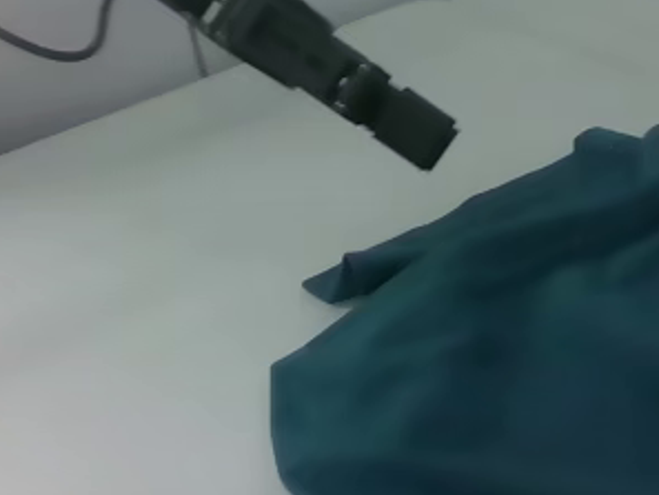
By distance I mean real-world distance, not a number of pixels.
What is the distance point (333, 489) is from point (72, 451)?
12.9cm

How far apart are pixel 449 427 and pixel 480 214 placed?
14.8 cm

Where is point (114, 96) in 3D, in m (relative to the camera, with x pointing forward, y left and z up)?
(0.896, 0.142, 0.100)

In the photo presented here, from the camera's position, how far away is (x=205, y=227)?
27.99 inches

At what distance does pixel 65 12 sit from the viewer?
2.838 feet

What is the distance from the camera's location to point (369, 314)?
22.93 inches

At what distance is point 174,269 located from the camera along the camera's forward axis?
67.7 cm

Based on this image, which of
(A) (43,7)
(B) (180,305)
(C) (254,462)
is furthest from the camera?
(A) (43,7)

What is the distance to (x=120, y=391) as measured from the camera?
1.942ft

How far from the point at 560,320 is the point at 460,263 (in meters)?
0.060

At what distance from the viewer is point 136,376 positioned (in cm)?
60.0

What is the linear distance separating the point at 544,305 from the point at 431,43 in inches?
13.51

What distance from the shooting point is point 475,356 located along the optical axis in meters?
0.543

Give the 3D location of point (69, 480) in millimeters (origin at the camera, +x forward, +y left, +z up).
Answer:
(543, 102, -92)

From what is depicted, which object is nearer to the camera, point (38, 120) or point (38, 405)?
point (38, 405)

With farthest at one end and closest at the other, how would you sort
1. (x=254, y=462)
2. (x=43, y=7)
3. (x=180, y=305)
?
(x=43, y=7)
(x=180, y=305)
(x=254, y=462)

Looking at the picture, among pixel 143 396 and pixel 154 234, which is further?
pixel 154 234

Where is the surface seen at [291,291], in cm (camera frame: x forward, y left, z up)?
(63.1, 1.8, -2.1)

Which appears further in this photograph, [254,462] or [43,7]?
[43,7]

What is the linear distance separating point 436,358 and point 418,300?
0.041 metres

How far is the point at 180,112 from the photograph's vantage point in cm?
85.9

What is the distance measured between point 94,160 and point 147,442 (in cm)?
30.6

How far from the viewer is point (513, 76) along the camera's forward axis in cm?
79.1
